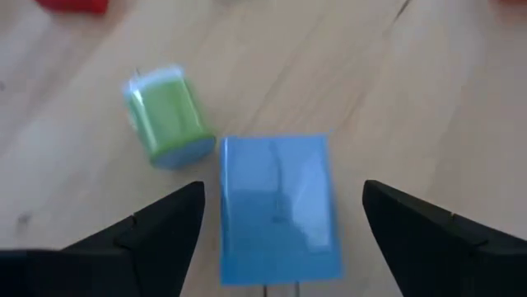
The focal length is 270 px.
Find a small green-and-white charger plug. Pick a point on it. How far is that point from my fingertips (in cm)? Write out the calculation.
Where the fingertips would meet: pixel (288, 192), depth ≈ 10.9 cm
Small green-and-white charger plug: pixel (169, 115), depth ≈ 10.9 cm
Ahead = object depth - fingertip depth = 10.9 - 10.9 = 0.0 cm
Right of the fingertips ≈ -4.8 cm
Down from the fingertips ≈ -3.1 cm
Total distance = √(ahead² + right² + down²) = √(0.0² + (-4.8)² + (-3.1)²) = 5.7 cm
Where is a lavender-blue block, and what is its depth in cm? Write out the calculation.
Location: (280, 205)
Edge pixels: (220, 211), (334, 209)
Apparent size = √((334 - 220)² + (211 - 209)²) = 114 px
Real size ≈ 4.3 cm
Depth = focal length · real size / apparent size = 270 · 4.3 / 114 = 10.2 cm
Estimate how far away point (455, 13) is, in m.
0.17
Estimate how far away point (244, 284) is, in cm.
9.3
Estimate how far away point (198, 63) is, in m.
0.15
